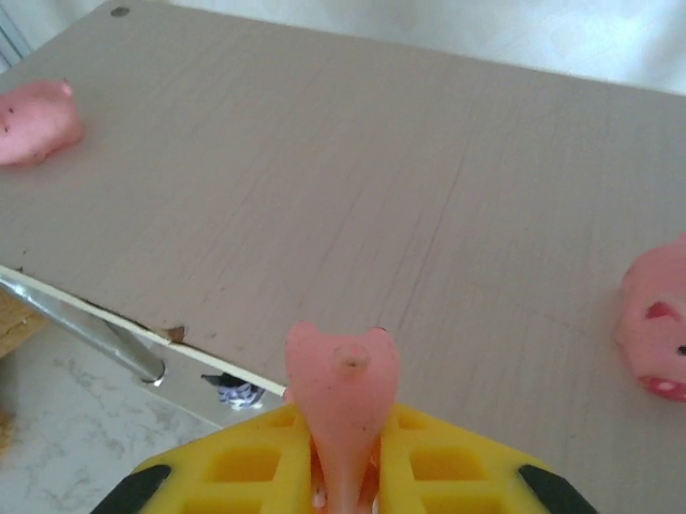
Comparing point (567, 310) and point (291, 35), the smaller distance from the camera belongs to point (567, 310).
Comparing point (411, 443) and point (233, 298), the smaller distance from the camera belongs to point (411, 443).
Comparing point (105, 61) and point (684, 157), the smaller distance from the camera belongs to point (684, 157).
